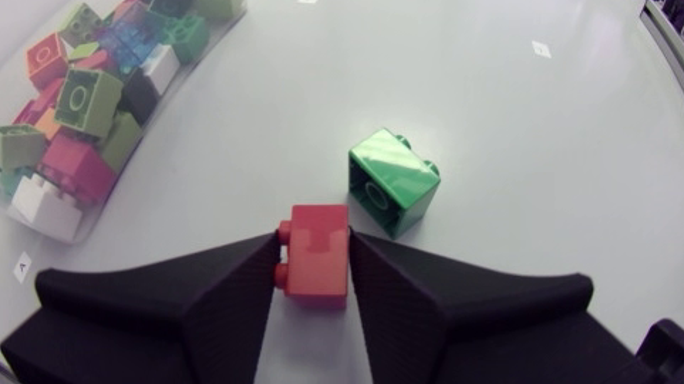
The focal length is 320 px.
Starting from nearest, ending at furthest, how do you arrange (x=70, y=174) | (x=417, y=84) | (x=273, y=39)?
1. (x=70, y=174)
2. (x=417, y=84)
3. (x=273, y=39)

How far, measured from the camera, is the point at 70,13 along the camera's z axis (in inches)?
3.19

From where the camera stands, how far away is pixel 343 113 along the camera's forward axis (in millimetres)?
169

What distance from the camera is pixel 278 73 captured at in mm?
187

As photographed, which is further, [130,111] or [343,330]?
[130,111]

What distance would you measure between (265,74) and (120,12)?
0.098 m

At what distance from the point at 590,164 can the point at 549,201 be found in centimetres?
4.8

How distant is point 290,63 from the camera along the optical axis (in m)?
0.191

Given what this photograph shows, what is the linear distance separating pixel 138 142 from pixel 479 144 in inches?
7.61

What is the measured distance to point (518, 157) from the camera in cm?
15.4

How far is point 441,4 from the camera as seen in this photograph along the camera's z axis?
0.740 ft

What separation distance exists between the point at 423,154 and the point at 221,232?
0.103 metres

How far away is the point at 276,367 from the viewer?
111mm

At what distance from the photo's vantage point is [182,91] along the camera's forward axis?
182mm

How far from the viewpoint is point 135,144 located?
0.516 feet

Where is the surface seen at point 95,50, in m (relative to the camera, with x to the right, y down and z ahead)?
(-0.112, -0.062, 0.105)

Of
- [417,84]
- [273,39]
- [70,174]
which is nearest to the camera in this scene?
[70,174]

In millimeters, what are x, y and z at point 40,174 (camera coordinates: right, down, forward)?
(-132, -3, 96)

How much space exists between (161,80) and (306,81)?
0.089m

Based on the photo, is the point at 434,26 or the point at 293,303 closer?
the point at 293,303

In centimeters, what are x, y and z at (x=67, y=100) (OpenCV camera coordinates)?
(-12.0, -3.7, 9.9)

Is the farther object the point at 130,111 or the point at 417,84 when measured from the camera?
the point at 417,84

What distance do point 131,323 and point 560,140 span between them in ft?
0.682
